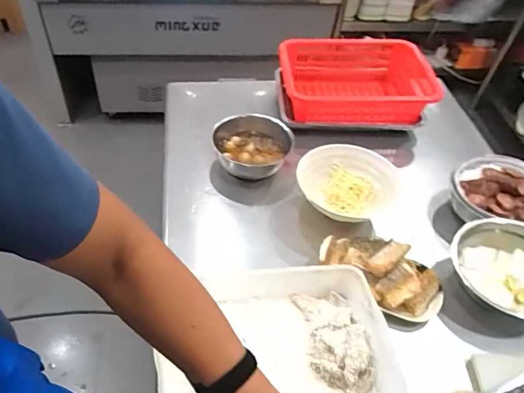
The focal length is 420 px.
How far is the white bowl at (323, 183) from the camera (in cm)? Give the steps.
Edge pixels: (297, 182), (401, 182)
Physical span ≈ 23.7 cm
Span in the image = 401 − 297 = 104 px
Distance = focal length × physical span ÷ span in the image = 420 × 23.7 ÷ 104 = 95.7 cm
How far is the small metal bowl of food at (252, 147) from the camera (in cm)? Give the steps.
Edge pixels: (212, 142), (294, 142)
Physical span ≈ 20.4 cm
Span in the image = 294 − 212 = 82 px
Distance = focal length × physical span ÷ span in the image = 420 × 20.4 ÷ 82 = 104.5 cm
